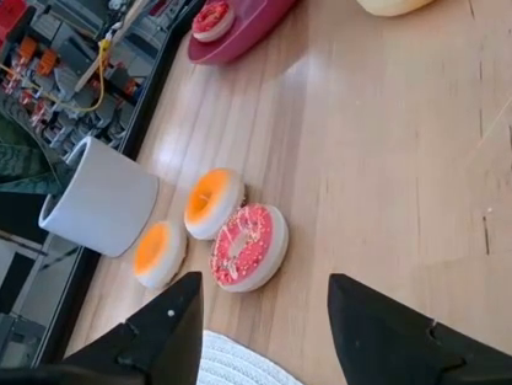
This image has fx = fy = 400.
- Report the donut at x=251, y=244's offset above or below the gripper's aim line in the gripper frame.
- down by 20mm
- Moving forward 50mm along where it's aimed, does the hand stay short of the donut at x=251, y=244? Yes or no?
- yes
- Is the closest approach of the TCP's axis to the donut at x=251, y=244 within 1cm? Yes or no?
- no
